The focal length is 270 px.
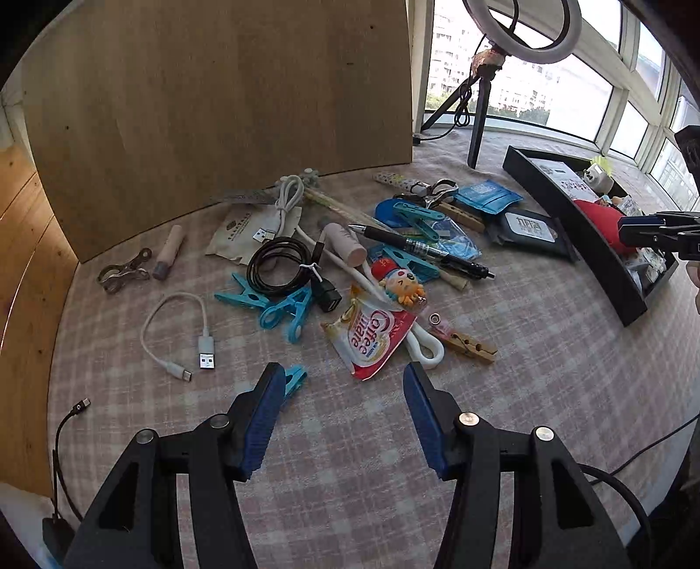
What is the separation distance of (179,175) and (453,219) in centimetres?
33.6

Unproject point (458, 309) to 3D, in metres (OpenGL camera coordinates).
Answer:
(0.098, -0.011, -0.220)

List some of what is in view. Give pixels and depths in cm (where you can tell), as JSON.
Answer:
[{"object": "pen", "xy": [425, 252], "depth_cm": 22.9}, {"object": "cloth", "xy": [350, 460], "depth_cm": 15.8}, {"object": "tray", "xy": [582, 246]}, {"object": "blue clip", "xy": [292, 380]}, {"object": "sachet", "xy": [372, 337], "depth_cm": 20.0}]

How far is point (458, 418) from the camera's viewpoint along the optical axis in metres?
0.07

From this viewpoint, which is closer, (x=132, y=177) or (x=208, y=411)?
(x=208, y=411)

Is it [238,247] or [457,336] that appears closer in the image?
[457,336]

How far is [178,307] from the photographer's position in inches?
8.89

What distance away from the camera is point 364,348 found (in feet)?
0.65

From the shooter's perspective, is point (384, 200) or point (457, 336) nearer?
point (457, 336)

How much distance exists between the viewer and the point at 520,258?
251 millimetres

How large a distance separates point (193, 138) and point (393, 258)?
10.68 inches

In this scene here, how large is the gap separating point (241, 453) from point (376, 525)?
13.8 cm

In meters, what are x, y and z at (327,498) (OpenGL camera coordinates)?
(-0.013, -0.135, -0.142)

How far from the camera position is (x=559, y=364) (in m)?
0.18

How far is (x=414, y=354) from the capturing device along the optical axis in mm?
191

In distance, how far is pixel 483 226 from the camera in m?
0.26

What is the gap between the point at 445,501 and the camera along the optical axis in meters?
0.14

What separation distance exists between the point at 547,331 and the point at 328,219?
24.5cm
